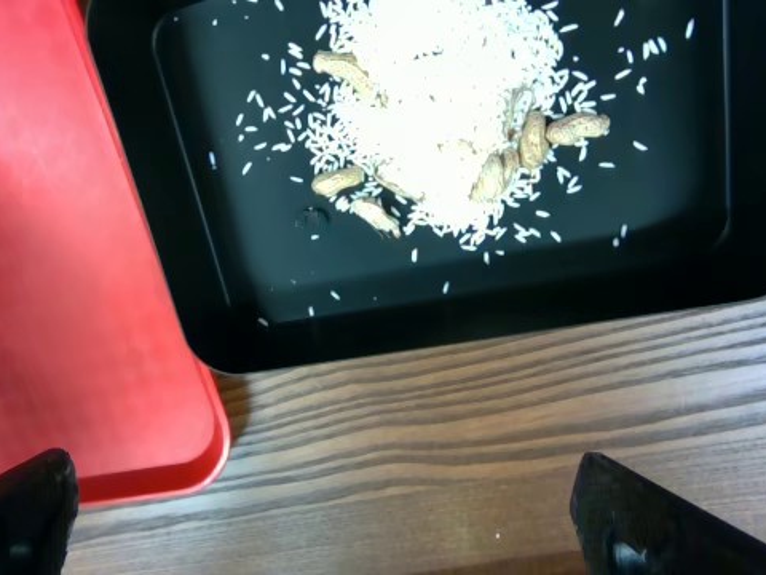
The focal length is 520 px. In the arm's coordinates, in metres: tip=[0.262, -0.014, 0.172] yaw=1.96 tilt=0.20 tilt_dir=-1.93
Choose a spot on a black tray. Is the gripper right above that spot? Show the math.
Black tray: at (714, 197)
Going straight down, the gripper lands at: (377, 253)
Error right in the image: about 0.151 m
Error up in the image: about 0.032 m
Image right, in the arm's axes = (cos(yaw), sin(yaw)) = (cos(1.96), sin(1.96)) = (-0.379, 0.925)
Image up, in the arm's axes = (-sin(yaw), cos(yaw)) = (-0.925, -0.379)
Move = error right * image right + error up * image up = 0.151 * (-0.379, 0.925) + 0.032 * (-0.925, -0.379) = (-0.087, 0.128) m
Goal = tip + move = (0.262, -0.014) + (-0.087, 0.128) = (0.175, 0.114) m
Distance to move = sqrt((-0.087)^2 + 0.128^2) = 0.155 m
Lined up (within 0.02 m)? 0.155 >= 0.02, so no
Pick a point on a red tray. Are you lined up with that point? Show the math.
Red tray: at (3, 352)
Going straight down, the gripper lands at: (377, 253)
Error right in the image: about -0.234 m
Error up in the image: about -0.074 m
Image right, in the arm's axes = (cos(yaw), sin(yaw)) = (cos(1.96), sin(1.96)) = (-0.379, 0.925)
Image up, in the arm's axes = (-sin(yaw), cos(yaw)) = (-0.925, -0.379)
Move = error right * image right + error up * image up = -0.234 * (-0.379, 0.925) + (-0.074) * (-0.925, -0.379) = (0.157, -0.188) m
Goal = tip + move = (0.262, -0.014) + (0.157, -0.188) = (0.419, -0.202) m
Distance to move = sqrt(0.157^2 + (-0.188)^2) = 0.245 m
Lined up (within 0.02 m)? 0.245 >= 0.02, so no
